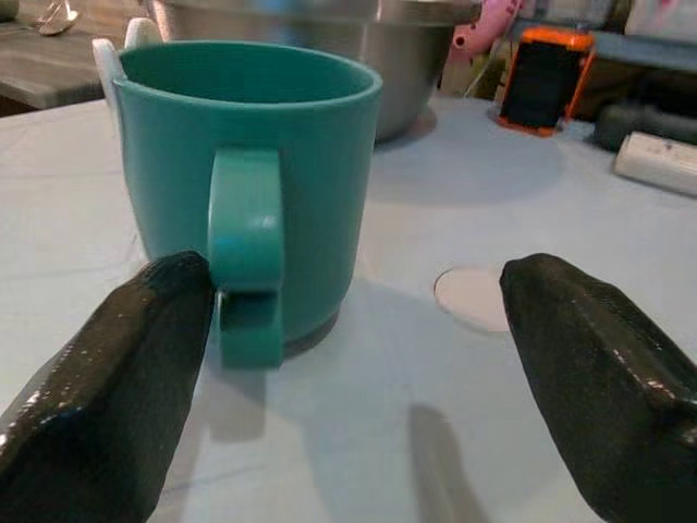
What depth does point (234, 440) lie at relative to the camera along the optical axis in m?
0.137

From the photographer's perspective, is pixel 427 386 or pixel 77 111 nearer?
pixel 427 386

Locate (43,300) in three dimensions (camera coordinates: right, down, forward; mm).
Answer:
(-126, 18, 181)

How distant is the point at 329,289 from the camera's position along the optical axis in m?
0.152

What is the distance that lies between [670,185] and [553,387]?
1.072 ft

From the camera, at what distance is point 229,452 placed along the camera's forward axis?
0.439 ft

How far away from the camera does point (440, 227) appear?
257mm

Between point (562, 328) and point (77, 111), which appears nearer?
point (562, 328)

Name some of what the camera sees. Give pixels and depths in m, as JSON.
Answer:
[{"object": "small white disc", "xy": [471, 296], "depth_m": 0.205}]

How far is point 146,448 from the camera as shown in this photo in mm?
67

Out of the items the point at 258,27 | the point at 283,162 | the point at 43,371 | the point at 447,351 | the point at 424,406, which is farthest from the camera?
the point at 258,27

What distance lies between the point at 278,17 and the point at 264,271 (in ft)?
0.728

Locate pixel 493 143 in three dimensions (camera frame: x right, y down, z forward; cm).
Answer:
(12.9, -10.0, 38.9)

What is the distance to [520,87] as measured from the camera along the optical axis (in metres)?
0.414

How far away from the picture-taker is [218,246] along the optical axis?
8.7 cm

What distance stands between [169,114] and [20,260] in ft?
0.497

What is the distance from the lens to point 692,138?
14.11 inches

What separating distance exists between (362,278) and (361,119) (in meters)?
0.099
